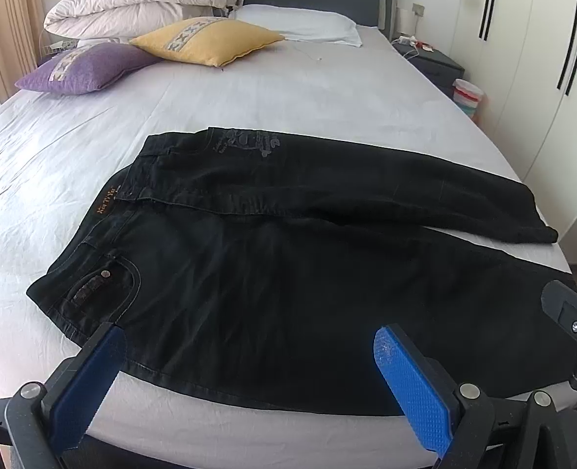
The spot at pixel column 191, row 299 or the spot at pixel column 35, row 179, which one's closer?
The spot at pixel column 191, row 299.
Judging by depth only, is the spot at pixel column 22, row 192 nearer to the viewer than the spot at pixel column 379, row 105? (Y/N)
Y.
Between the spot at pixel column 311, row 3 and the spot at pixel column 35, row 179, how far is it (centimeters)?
173 cm.
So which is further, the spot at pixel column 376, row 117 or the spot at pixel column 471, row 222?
The spot at pixel column 376, row 117.
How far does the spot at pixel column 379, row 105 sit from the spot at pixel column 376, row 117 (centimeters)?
8 cm.
